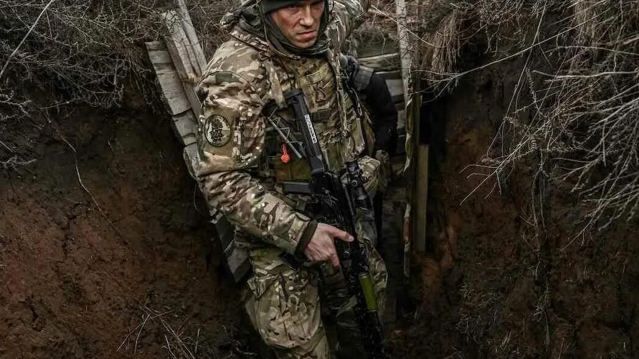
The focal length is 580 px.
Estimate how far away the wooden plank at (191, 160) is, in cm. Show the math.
Opposite edges: (194, 142), (193, 179)
Actual size ≈ 24.2 cm
Size in the image = √((194 - 193)² + (179 - 142)²) = 37 px
Distance = focal length · actual size / size in the image = 580 · 24.2 / 37 = 379.4 cm
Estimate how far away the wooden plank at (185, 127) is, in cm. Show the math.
Opposite edges: (182, 113), (193, 142)
Actual size ≈ 21.2 cm
Size in the image = √((193 - 182)² + (142 - 113)²) = 31 px
Distance = focal length · actual size / size in the image = 580 · 21.2 / 31 = 396.6 cm
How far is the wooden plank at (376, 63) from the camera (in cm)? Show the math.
Opposite edges: (358, 60), (399, 55)
Actual size ≈ 33.5 cm
Size in the image = √((399 - 358)² + (60 - 55)²) = 41 px
Distance = focal length · actual size / size in the image = 580 · 33.5 / 41 = 473.9 cm
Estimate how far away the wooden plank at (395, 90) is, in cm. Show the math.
Opposite edges: (393, 79), (396, 102)
Actual size ≈ 18.8 cm
Size in the image = √((396 - 393)² + (102 - 79)²) = 23 px
Distance = focal length · actual size / size in the image = 580 · 18.8 / 23 = 474.1 cm
